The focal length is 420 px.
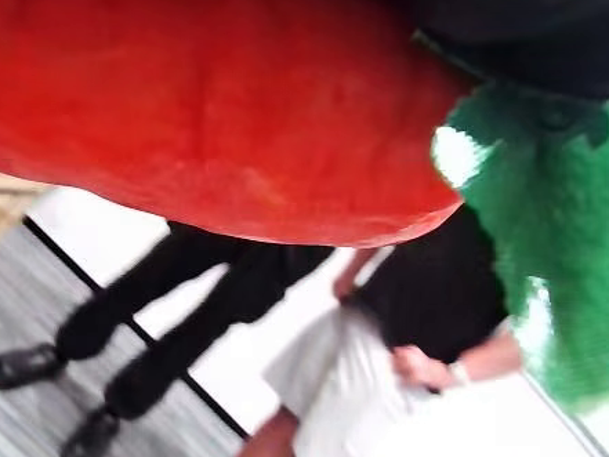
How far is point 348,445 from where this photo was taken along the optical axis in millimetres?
970

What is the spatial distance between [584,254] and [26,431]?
4.207ft

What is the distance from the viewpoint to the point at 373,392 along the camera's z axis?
96.8 centimetres

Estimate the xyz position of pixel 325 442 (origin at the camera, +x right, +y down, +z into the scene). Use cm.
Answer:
(4.9, 50.7, 97.9)

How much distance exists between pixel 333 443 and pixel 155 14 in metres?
1.033

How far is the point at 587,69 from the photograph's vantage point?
0.075 m

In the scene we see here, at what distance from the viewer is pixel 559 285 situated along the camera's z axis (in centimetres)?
9.9

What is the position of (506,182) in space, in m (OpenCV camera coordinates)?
(0.050, -0.011, 0.104)

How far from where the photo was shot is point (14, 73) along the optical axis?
0.414 feet

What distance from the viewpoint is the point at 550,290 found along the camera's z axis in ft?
0.331

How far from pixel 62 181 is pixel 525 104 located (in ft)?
0.455

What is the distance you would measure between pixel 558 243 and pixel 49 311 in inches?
62.16

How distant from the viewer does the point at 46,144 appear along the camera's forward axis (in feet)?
0.440

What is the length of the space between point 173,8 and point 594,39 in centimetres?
10.2

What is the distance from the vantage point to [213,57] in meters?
0.121

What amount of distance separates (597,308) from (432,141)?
58 millimetres

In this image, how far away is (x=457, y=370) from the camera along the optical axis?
98.5 cm

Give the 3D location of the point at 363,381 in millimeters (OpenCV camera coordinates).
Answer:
(140, 361, 975)
